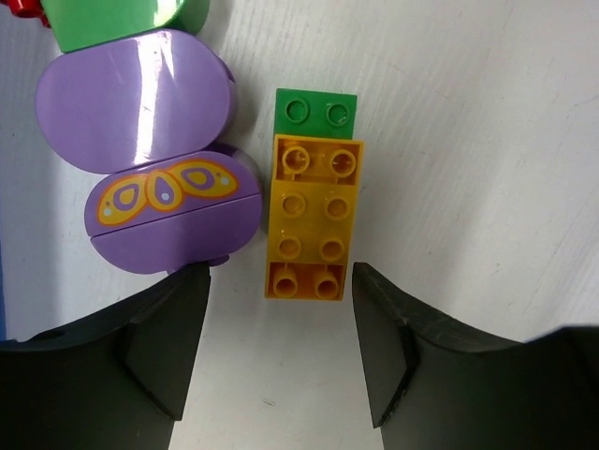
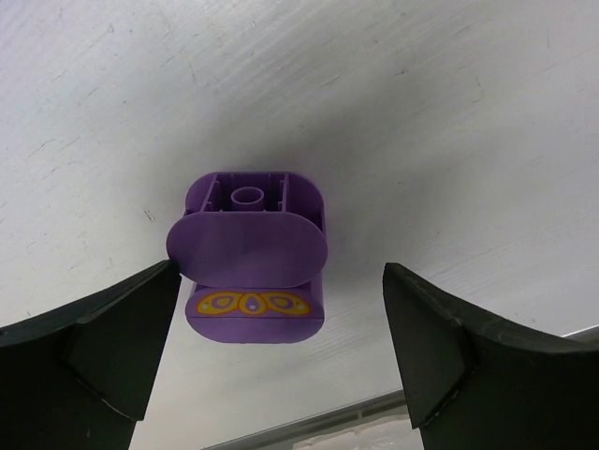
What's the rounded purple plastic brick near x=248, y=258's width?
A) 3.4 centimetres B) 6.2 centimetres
B
